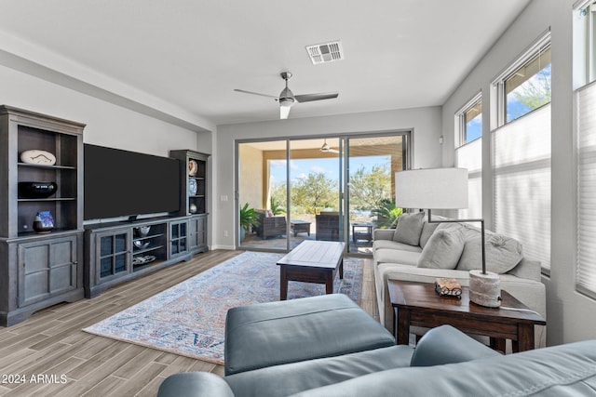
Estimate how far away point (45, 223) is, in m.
2.725
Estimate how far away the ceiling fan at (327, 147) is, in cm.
520.9
